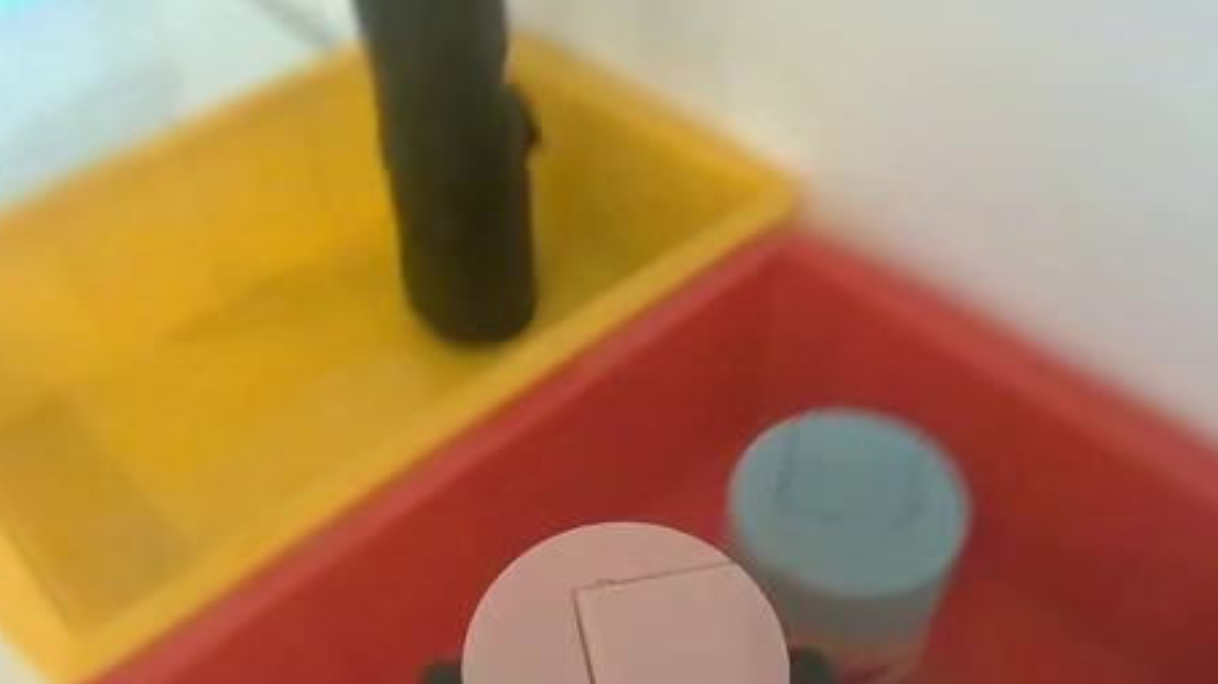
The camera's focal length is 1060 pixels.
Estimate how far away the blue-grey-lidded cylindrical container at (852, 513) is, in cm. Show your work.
True size ≈ 5.3 cm
Opposite edges: (787, 423), (926, 632)
Apparent size = √((926 - 787)² + (632 - 423)²) = 251 px
Distance from the camera = focal length × true size / apparent size = 1060 × 5.3 / 251 = 22.4 cm
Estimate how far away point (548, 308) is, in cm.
37.0
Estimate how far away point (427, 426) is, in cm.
25.8
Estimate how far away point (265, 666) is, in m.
0.238
